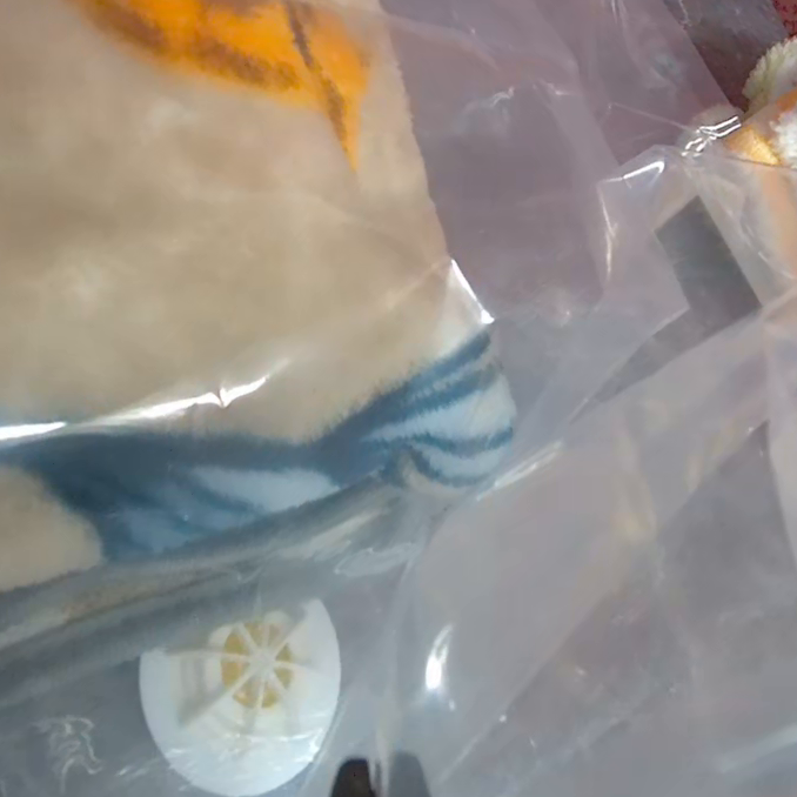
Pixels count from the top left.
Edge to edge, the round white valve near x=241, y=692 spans 4.8 cm.
